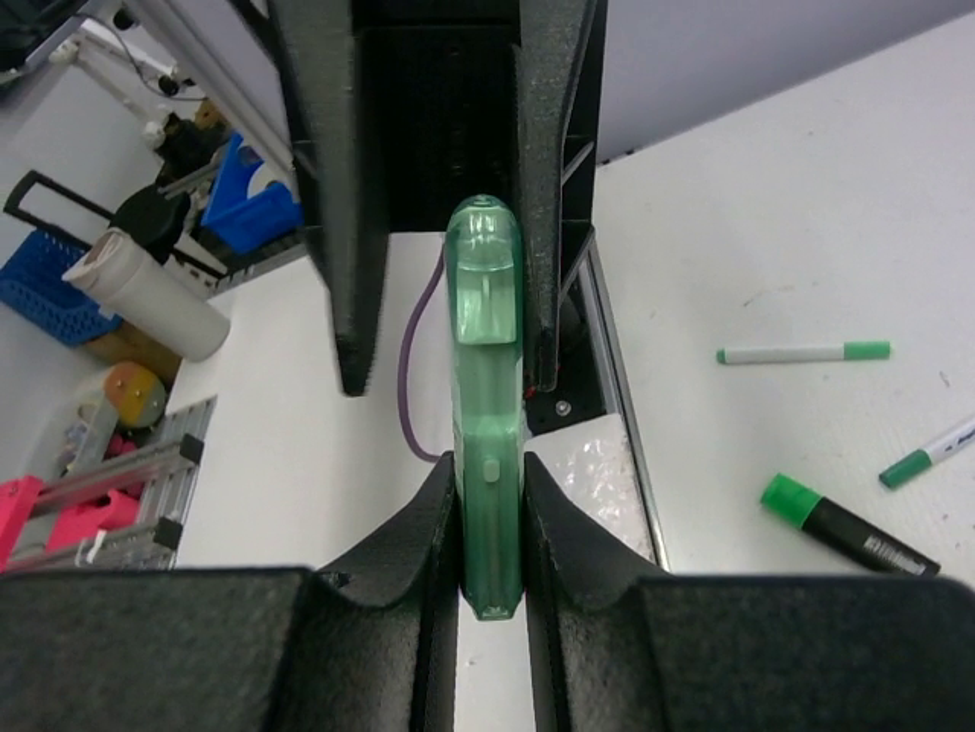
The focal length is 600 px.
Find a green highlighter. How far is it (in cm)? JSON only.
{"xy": [482, 250], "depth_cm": 9.5}
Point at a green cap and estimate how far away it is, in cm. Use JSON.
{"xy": [786, 496], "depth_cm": 40.2}
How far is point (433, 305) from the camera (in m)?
0.685
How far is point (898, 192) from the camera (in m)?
0.510
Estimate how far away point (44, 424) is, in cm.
212.8
